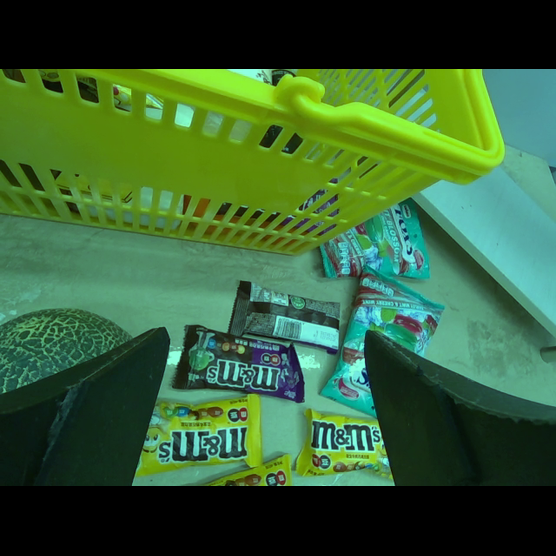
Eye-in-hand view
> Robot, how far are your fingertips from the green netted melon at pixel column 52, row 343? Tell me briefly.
5 in from the fingertips.
